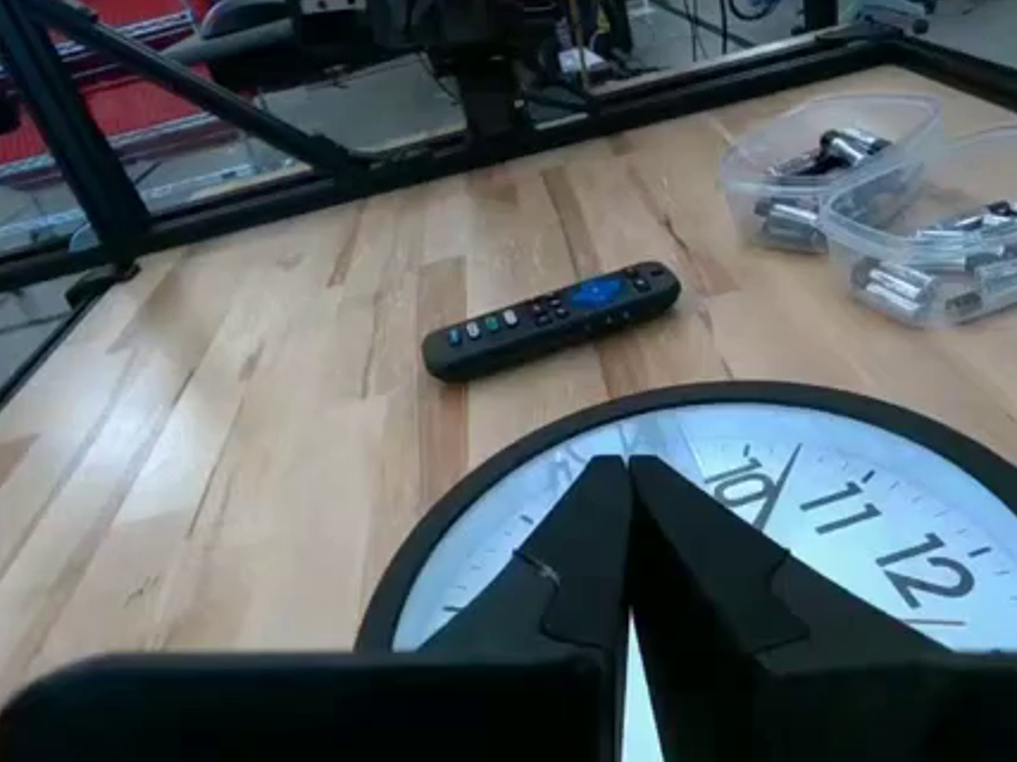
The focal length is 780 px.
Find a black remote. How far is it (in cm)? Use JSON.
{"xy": [596, 308], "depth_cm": 40.2}
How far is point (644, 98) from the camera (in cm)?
75.1
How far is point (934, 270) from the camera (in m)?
0.370
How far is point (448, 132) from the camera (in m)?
0.754
